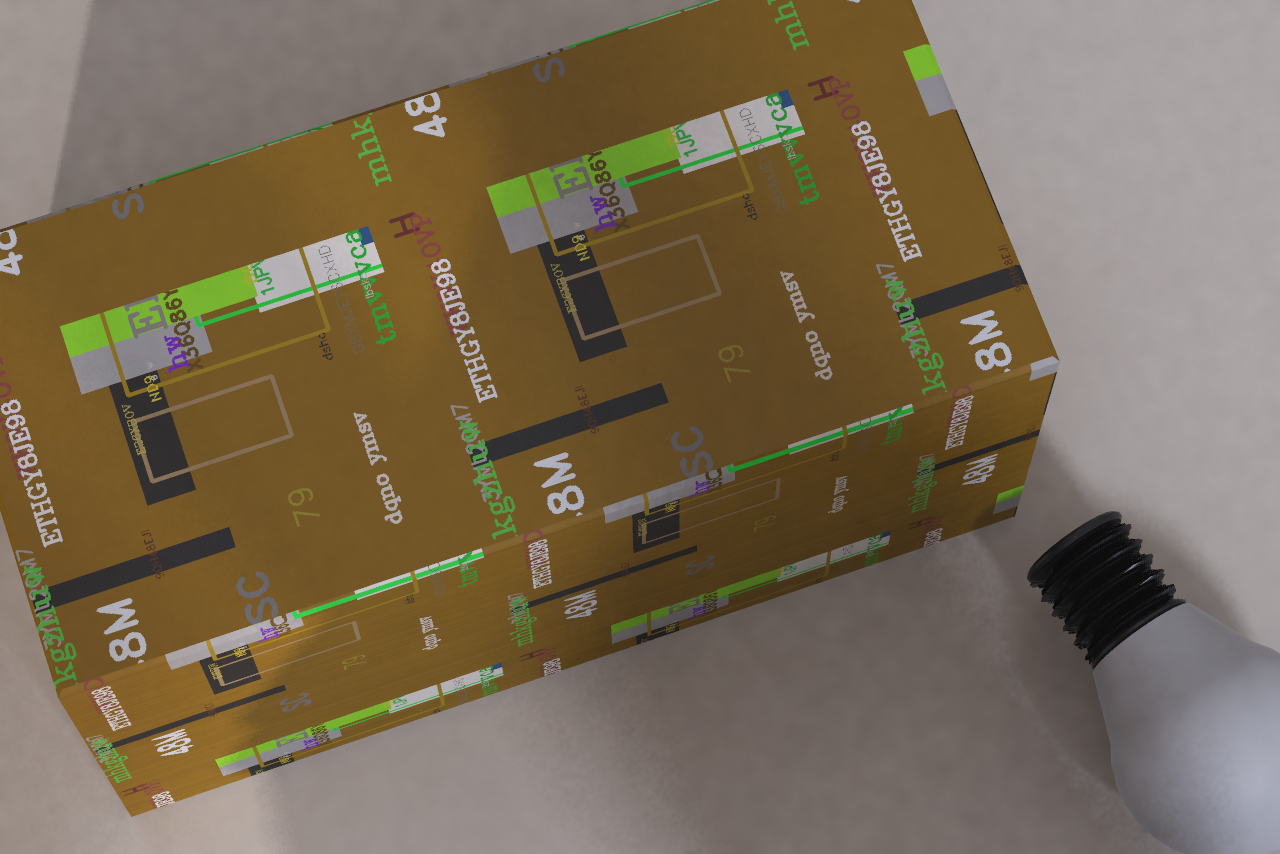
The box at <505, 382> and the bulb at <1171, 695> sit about 10.5cm from each other.
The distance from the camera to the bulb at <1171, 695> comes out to 51.9cm.
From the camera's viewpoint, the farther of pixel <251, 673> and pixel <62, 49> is pixel <62, 49>.
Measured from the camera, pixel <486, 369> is 49.1cm away.
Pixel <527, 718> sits 54.7cm from the camera.
